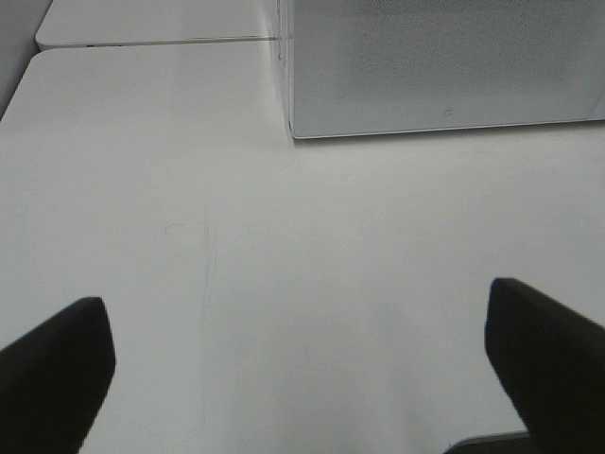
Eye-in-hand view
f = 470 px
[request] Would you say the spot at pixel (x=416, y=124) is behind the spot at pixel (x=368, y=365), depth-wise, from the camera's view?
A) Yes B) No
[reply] A
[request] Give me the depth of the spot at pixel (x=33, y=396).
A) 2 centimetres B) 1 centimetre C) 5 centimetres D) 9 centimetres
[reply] D
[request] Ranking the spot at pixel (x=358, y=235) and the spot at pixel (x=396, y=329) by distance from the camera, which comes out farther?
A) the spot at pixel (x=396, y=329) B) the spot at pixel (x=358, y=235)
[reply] B
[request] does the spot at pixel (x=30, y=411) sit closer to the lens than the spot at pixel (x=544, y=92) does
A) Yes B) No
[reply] A
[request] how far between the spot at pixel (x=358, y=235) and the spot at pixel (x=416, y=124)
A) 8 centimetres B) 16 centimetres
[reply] B
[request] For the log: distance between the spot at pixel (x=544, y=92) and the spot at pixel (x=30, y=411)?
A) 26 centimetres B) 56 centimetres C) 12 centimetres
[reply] B
